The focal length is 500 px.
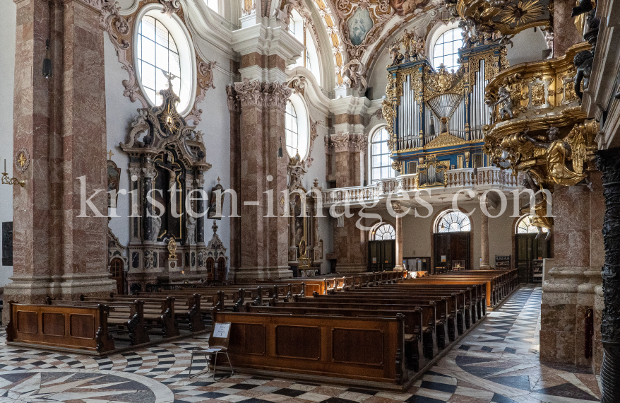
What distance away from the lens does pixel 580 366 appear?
6.43m

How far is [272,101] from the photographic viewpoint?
1786 centimetres

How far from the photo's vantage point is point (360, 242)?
25069 millimetres

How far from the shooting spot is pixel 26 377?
21.1 ft

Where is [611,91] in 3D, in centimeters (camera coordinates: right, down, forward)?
(197, -71, 326)

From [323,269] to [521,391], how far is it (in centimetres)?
1903

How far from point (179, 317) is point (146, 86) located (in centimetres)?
792

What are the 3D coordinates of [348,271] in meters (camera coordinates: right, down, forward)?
(1.90, 3.43, 24.79)

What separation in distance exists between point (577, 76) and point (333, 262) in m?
21.9

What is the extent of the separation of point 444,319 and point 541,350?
143 centimetres

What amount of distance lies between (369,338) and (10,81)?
11.2m

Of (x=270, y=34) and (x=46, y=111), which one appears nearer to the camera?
(x=46, y=111)

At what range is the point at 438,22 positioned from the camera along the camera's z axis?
23.8m

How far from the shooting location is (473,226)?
24.0 meters

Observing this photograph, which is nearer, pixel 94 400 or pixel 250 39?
pixel 94 400

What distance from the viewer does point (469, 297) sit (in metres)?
9.92

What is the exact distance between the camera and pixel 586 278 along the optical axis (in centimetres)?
652

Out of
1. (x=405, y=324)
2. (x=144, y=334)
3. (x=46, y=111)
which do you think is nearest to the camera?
(x=405, y=324)

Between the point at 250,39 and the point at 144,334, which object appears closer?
the point at 144,334

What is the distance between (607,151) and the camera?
3848 millimetres

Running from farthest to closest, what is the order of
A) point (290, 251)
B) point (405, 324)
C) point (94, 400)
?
point (290, 251) → point (405, 324) → point (94, 400)

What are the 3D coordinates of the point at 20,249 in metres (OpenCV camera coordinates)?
(-5.99, 1.00, 10.50)

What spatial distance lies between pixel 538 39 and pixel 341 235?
12.6 m
